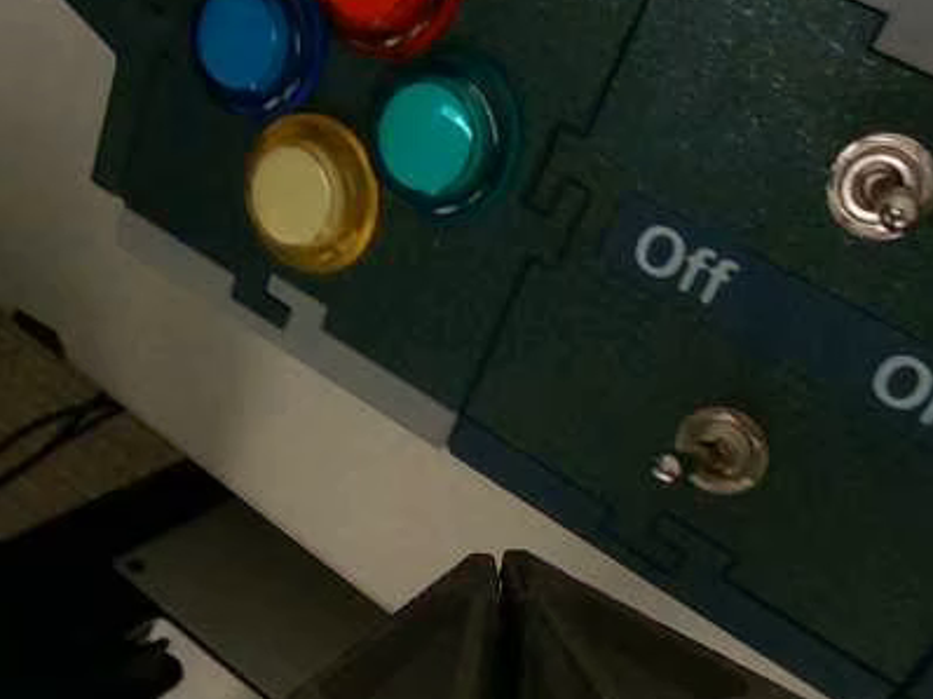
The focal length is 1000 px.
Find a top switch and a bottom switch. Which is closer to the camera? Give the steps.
Top switch: at (882, 186), depth ≈ 16.3 cm
Bottom switch: at (718, 453), depth ≈ 18.6 cm
Depths: 16.3 < 18.6
Closer to the camera: top switch
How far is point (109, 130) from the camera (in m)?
0.238
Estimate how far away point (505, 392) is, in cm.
20.6
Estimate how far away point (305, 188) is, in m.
0.207
